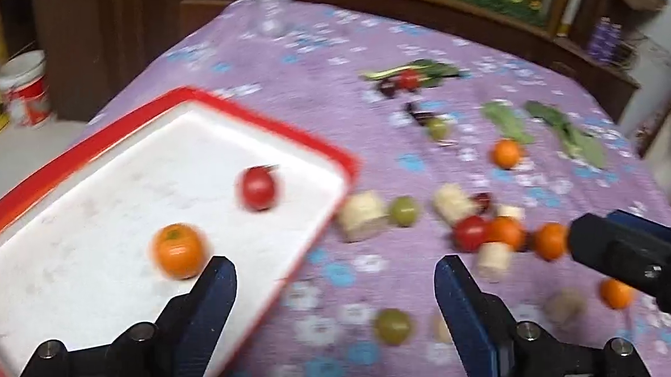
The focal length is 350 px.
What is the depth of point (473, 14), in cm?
128.3
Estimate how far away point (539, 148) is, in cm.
42.6
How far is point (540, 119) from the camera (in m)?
0.51
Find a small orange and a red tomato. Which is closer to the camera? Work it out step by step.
Small orange: pixel (180, 252), depth ≈ 18.6 cm
Red tomato: pixel (255, 183), depth ≈ 24.7 cm
Comparison: 18.6 < 24.7
Closer to the camera: small orange
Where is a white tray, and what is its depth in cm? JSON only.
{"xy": [57, 259], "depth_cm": 18.0}
